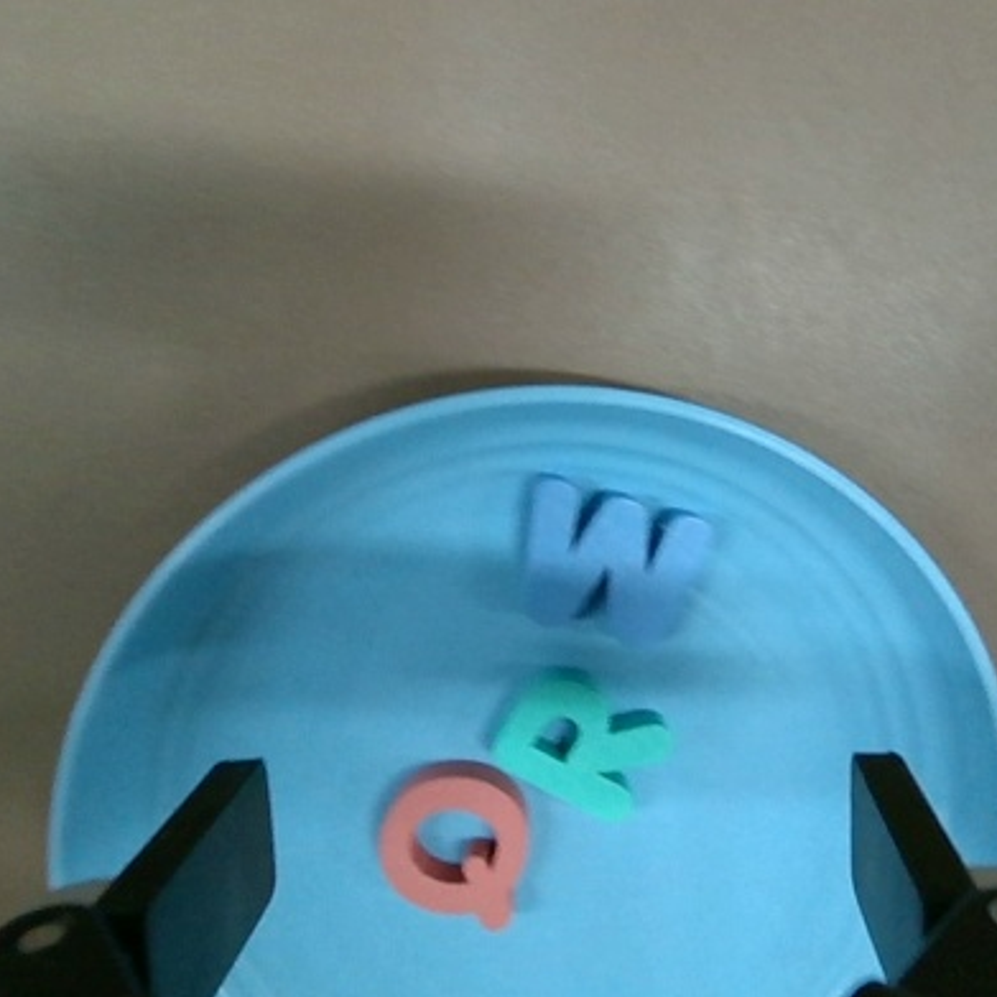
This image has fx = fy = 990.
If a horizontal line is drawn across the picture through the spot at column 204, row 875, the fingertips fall above it.
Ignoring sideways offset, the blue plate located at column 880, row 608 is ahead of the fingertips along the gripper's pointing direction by 5.0 cm.
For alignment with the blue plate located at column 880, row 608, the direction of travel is right.
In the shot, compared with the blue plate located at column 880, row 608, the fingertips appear lower.
